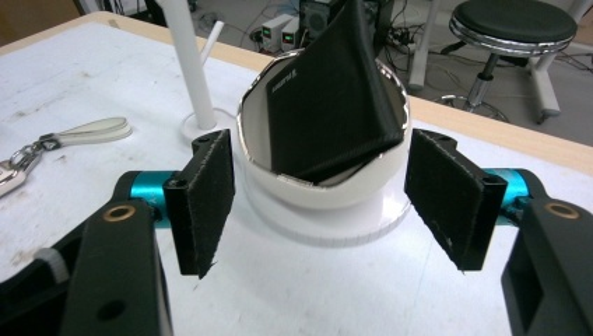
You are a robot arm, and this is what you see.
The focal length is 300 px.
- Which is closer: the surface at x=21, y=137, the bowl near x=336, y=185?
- the bowl near x=336, y=185
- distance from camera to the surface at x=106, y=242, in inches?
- 2.4 inches
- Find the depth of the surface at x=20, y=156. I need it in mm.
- 297 millimeters
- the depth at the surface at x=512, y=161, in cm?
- 31.4 centimeters
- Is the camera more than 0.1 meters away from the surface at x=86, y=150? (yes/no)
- yes
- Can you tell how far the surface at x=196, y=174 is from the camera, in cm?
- 8.1 centimeters
